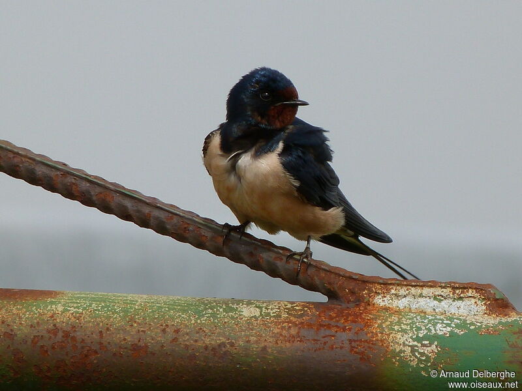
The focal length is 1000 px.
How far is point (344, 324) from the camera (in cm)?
28.7
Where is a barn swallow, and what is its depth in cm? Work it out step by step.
Pixel: (283, 171)
Edges: (228, 94), (404, 278)
Apparent span = √((404 − 228)² + (278 − 94)²) = 255 px
True span ≈ 10.8 cm
Distance from the camera = focal length × true span ÷ apparent span = 1000 × 10.8 ÷ 255 = 42.4 cm
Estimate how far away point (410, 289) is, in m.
0.299
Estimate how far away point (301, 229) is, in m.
0.434
